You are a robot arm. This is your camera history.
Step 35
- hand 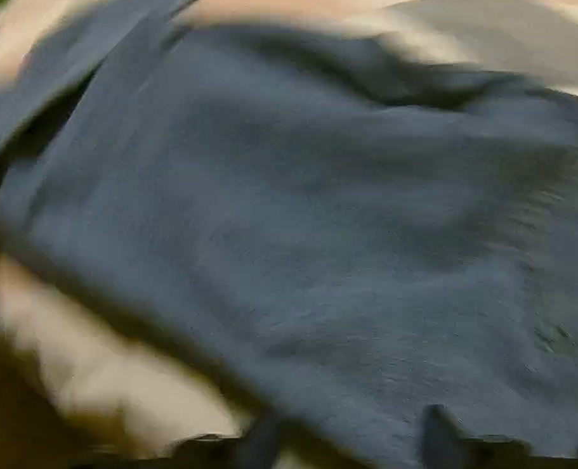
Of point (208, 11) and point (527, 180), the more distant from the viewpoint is point (208, 11).
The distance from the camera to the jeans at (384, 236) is 21.7 cm.
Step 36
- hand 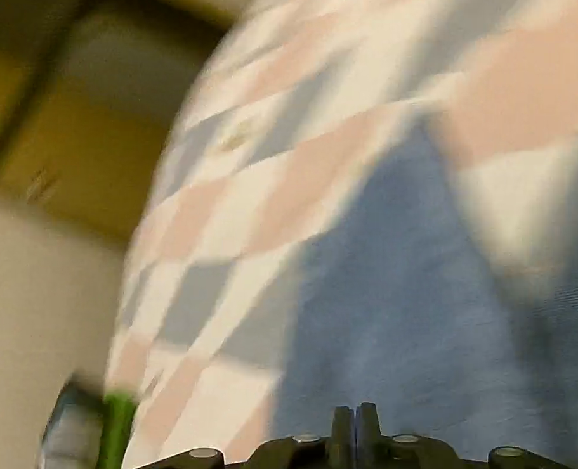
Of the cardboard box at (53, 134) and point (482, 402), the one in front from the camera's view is point (482, 402).
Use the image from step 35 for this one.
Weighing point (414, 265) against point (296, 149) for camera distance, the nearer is point (414, 265).
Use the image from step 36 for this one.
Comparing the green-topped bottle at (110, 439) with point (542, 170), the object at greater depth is the green-topped bottle at (110, 439).
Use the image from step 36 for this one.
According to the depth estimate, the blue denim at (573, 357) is 13.6 cm from the camera.
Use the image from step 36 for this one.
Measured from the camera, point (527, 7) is 25.5 cm away.
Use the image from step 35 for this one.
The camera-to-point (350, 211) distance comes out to 22.9 cm.
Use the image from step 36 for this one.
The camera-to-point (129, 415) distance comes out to 64.5 cm.
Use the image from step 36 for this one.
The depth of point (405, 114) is 32.5 cm.
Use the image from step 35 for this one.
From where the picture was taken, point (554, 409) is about 15.6 cm away.
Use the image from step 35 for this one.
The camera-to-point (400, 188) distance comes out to 22.5 cm.
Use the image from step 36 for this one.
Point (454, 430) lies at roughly 16.6 cm from the camera.
